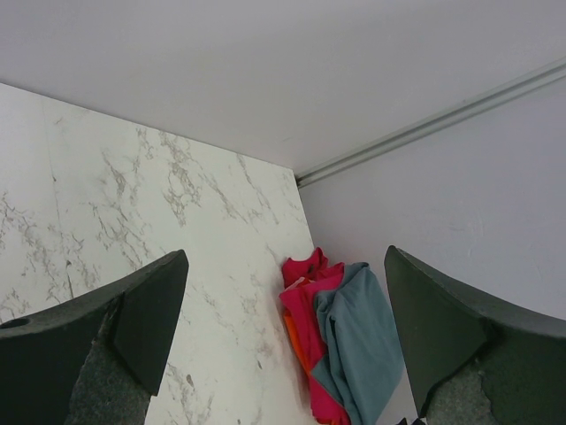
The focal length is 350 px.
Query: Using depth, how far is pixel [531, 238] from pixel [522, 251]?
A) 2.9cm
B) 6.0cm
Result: A)
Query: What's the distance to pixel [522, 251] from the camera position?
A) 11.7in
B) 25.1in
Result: B)
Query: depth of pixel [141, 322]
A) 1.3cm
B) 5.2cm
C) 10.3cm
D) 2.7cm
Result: C)
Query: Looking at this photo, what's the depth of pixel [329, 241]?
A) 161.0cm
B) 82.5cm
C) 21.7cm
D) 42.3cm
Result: B)
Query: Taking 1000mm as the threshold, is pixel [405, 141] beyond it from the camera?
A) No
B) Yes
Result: A)
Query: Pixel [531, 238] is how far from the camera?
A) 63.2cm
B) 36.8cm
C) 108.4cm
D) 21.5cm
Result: A)
